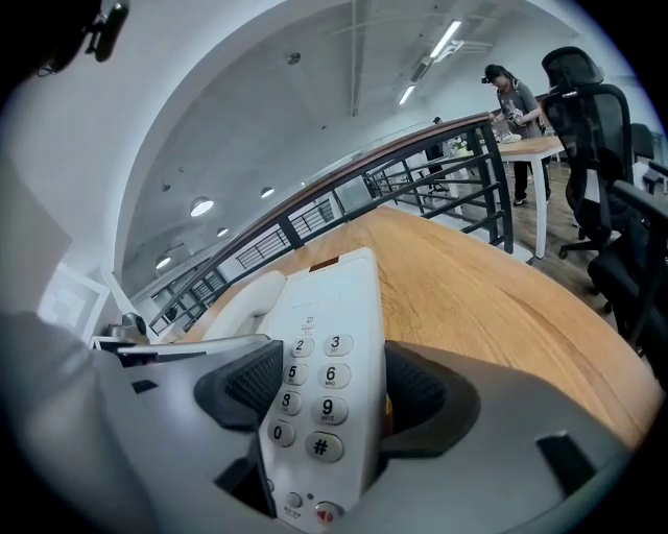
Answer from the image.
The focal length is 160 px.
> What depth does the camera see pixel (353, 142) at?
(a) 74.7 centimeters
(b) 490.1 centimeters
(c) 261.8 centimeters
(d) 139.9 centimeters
b
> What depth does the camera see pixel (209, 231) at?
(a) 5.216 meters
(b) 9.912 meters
a
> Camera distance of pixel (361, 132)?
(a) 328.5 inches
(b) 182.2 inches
b
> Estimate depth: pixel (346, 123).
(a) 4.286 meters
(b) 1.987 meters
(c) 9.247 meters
a
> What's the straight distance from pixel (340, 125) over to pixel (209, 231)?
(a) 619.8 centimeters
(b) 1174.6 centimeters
a
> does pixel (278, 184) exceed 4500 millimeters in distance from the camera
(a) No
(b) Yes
b
